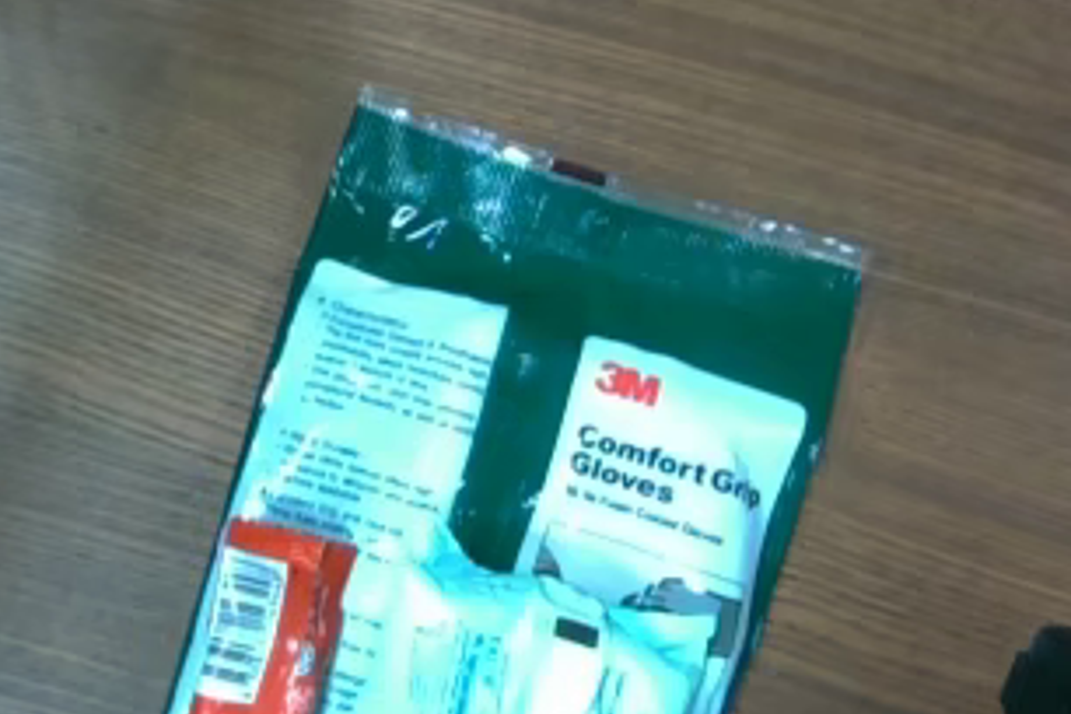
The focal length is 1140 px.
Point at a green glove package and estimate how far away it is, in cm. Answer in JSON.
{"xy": [565, 337], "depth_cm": 29.7}
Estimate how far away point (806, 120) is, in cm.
31.4
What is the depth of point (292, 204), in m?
0.305
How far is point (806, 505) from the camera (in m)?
0.295
